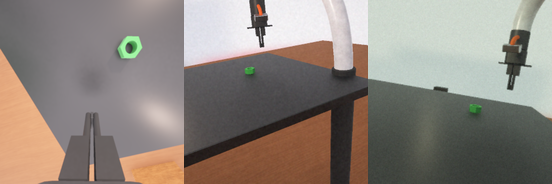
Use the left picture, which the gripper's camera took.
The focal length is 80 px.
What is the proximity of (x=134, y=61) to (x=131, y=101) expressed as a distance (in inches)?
4.08

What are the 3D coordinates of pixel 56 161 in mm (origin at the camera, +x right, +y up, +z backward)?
(-651, -1269, -1525)

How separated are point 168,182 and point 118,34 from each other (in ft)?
7.240

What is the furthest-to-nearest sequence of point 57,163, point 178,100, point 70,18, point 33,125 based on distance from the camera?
point 57,163, point 33,125, point 178,100, point 70,18

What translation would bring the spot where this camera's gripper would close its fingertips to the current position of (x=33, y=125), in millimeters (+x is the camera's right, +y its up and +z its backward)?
(-887, -463, -1124)

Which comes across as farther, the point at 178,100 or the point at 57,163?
the point at 57,163

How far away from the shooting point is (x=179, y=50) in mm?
189

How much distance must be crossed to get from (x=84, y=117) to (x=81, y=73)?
0.128m

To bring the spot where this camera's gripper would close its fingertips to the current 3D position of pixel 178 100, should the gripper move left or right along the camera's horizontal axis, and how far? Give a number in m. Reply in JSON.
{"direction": "right", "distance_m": 0.237}

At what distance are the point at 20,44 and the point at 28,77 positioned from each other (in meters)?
0.074

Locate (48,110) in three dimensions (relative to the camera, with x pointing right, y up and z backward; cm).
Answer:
(-12.5, -5.4, -24.1)

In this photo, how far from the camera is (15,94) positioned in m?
1.112

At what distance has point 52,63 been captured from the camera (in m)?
0.200

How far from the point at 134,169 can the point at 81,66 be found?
86.64 inches

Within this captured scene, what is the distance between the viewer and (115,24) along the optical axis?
0.571ft

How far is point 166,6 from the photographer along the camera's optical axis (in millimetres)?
165

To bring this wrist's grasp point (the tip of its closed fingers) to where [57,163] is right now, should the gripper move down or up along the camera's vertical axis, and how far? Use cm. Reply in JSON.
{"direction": "down", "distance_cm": 128.4}

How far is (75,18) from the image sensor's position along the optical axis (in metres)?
0.171

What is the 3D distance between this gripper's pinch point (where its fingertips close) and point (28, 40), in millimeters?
215

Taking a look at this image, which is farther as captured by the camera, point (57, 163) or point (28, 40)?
point (57, 163)

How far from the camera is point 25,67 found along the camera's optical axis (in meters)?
0.203

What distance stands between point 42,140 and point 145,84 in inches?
66.67

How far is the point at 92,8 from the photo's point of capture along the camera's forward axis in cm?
16.6

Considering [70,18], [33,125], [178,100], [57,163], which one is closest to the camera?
[70,18]

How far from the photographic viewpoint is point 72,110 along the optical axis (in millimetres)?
241

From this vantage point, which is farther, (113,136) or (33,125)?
(33,125)

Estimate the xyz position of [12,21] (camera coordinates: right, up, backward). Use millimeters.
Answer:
(-165, 147, -174)
